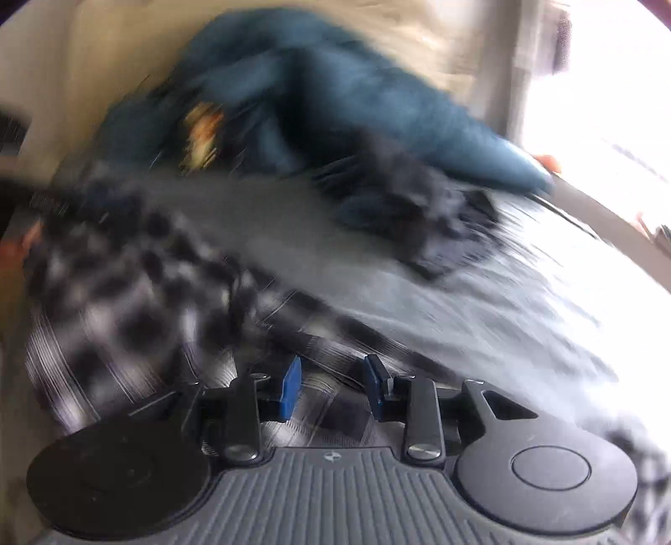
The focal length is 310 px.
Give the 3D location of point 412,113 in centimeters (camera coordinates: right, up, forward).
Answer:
(20.8, 46.2, 72.0)

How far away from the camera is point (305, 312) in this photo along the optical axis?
30.1cm

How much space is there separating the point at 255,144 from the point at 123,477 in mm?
636

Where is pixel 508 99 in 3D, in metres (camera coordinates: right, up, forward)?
(1.094, 1.173, 1.466)

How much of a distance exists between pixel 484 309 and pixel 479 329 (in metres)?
0.051

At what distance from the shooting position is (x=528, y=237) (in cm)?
68.0

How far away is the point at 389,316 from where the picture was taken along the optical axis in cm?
33.6

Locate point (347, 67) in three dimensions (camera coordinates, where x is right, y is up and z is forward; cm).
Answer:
(3.5, 54.9, 64.0)

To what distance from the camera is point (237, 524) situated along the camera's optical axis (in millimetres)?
40

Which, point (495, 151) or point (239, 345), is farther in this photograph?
point (495, 151)

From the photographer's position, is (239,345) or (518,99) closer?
(239,345)

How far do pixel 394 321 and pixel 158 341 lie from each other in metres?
0.233

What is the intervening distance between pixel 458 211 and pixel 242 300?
52.5 centimetres

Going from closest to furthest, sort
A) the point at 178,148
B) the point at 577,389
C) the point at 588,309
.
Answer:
the point at 577,389, the point at 588,309, the point at 178,148

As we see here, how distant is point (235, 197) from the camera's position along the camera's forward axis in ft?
1.663

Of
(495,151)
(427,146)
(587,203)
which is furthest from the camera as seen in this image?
(587,203)

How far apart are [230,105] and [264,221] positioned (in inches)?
12.39

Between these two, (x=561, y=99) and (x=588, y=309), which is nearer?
(x=588, y=309)

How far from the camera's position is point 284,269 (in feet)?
1.199

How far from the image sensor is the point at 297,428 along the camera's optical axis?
0.180m

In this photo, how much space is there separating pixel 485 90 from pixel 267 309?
82.08 inches

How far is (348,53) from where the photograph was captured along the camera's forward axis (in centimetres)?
74.4

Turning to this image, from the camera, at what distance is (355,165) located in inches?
18.90
